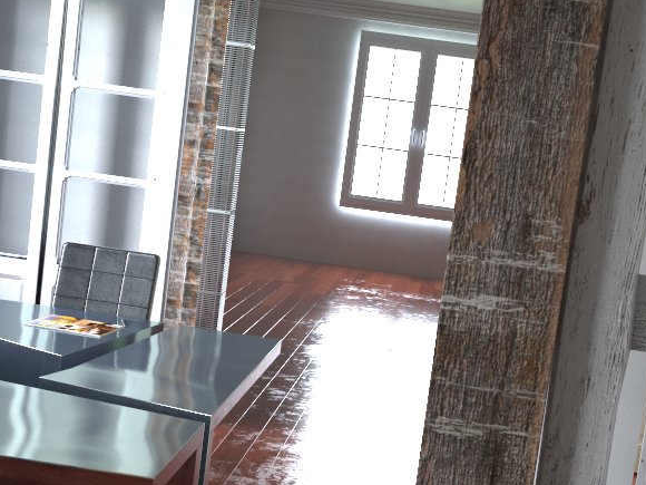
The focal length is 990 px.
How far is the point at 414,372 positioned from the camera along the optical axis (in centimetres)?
662

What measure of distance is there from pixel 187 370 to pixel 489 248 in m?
2.18

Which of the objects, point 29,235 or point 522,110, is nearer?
point 522,110

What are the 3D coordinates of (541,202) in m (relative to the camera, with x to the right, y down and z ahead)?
(0.32, -0.06, 1.44)

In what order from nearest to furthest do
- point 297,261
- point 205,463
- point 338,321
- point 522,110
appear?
point 522,110 → point 205,463 → point 338,321 → point 297,261

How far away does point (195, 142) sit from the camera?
15.7 feet

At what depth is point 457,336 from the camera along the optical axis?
4.84ft

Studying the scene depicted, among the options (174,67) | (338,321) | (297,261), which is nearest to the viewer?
(174,67)

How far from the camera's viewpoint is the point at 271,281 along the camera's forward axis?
31.8 feet

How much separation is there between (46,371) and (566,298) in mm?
2452

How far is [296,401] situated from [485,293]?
4249 millimetres

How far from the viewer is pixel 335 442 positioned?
497 centimetres

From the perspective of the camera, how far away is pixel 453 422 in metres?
1.49

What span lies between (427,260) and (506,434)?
387 inches

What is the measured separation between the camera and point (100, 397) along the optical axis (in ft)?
10.2

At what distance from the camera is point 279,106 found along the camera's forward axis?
37.2ft

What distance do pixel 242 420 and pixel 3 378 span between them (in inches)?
68.9

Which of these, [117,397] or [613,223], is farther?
[117,397]

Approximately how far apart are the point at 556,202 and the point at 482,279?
0.16 metres

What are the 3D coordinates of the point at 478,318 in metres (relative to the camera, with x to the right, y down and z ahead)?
(0.23, 0.11, 1.47)

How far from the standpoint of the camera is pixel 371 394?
596cm

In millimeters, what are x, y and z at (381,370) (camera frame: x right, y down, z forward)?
(392, 856, 6578)

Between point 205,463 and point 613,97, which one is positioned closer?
point 613,97
